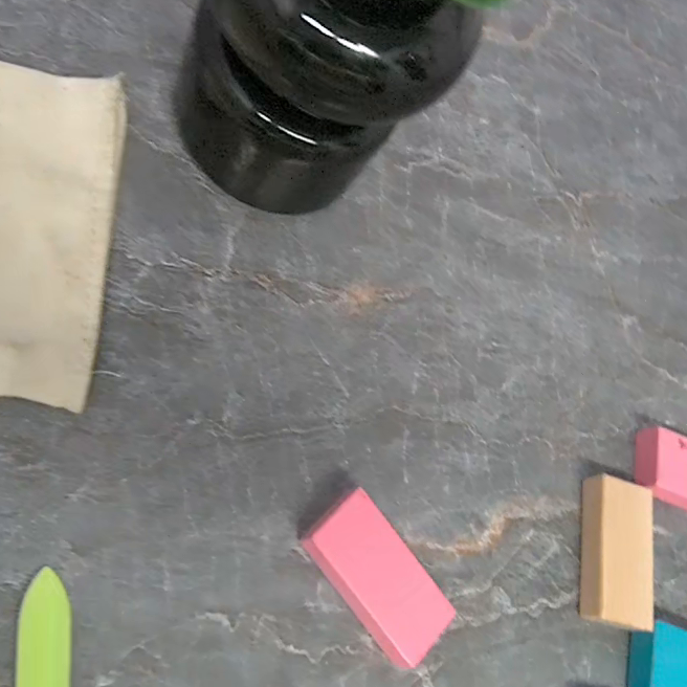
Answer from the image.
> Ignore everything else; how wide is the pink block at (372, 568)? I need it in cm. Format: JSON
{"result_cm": 3.1}
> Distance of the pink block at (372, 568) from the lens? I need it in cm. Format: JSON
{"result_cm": 26.7}
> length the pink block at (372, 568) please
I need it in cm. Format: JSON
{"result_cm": 6.1}
